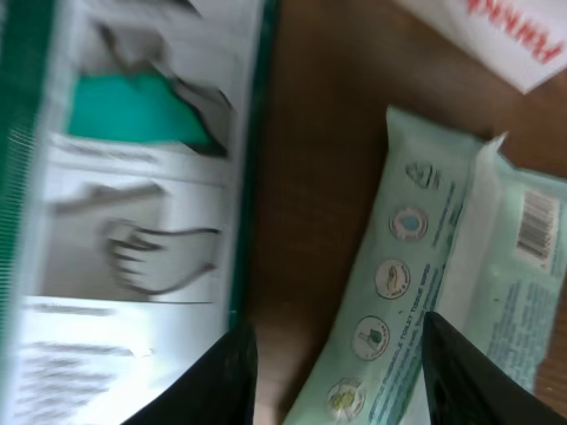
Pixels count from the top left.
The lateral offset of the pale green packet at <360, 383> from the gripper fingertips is 10 millimeters to the right.
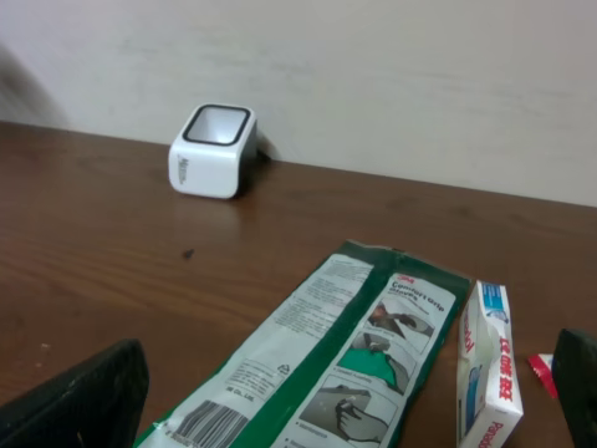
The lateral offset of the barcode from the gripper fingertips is 78 millimeters to the left.
